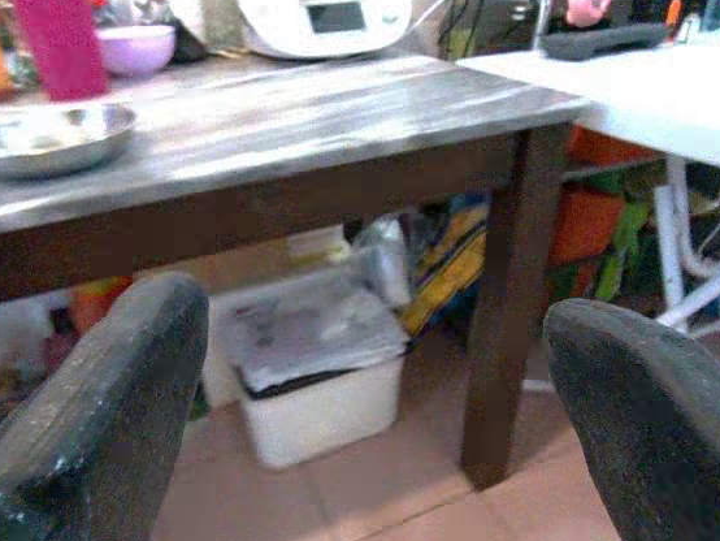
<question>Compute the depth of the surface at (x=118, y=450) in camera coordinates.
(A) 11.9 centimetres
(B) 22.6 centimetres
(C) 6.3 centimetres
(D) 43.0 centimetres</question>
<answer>(C)</answer>
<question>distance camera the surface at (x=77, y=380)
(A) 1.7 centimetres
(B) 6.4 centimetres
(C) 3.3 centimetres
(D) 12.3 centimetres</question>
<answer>(B)</answer>
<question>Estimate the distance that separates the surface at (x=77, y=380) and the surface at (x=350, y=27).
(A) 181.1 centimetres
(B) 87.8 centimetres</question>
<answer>(B)</answer>
